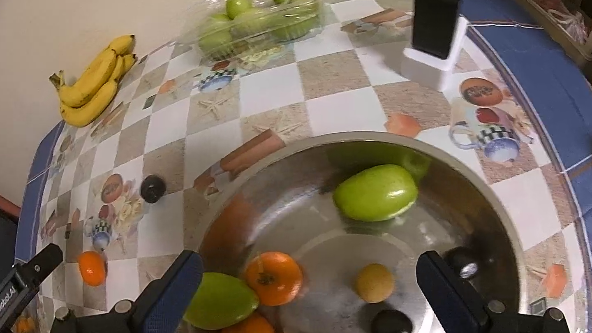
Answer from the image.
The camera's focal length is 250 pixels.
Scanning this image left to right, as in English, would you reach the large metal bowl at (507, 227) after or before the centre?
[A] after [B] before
A
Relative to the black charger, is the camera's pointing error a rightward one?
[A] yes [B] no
B
